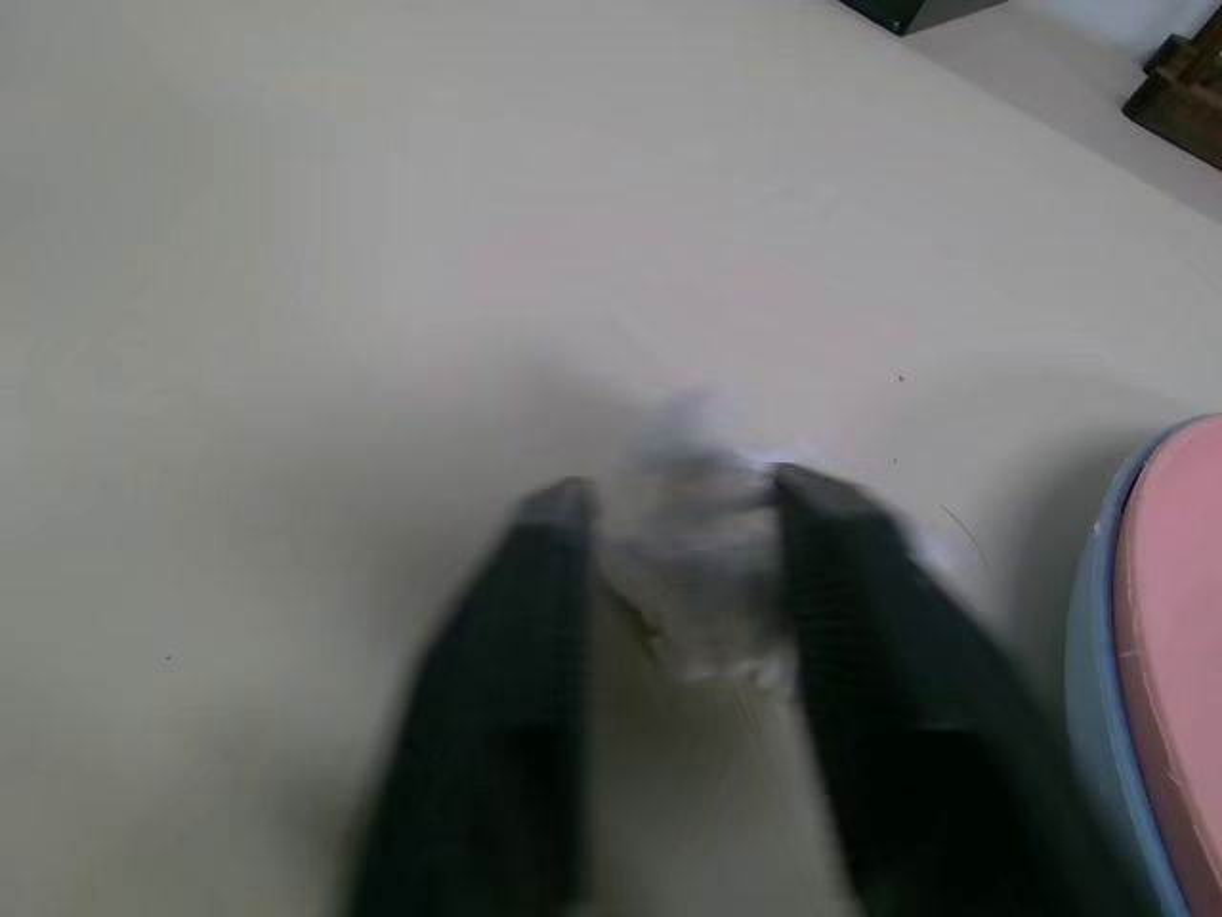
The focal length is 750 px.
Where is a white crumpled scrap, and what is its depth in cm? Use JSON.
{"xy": [703, 556], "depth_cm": 9.8}
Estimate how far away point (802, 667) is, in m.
0.08
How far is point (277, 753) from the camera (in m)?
0.09
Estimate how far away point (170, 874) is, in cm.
7.9
